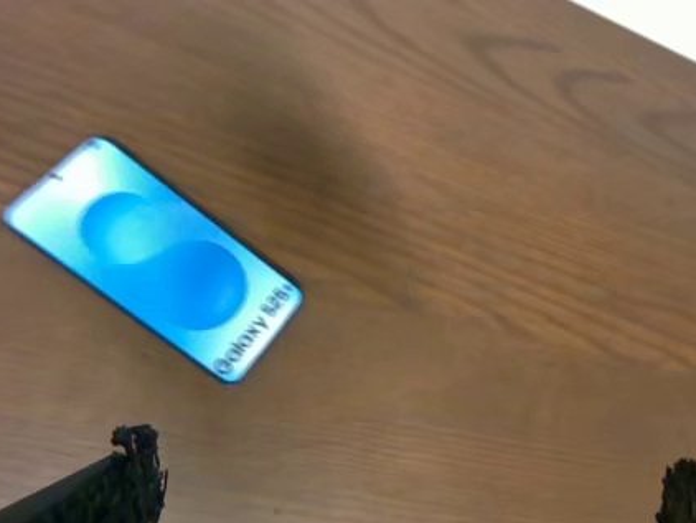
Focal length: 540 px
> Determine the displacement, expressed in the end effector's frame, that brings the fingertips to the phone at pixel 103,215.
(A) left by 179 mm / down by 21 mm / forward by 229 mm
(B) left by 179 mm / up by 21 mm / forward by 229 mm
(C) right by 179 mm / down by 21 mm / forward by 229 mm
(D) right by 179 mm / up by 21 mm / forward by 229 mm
A
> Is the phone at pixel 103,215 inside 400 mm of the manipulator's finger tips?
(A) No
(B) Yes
B
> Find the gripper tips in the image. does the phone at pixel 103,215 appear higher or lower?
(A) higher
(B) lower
A
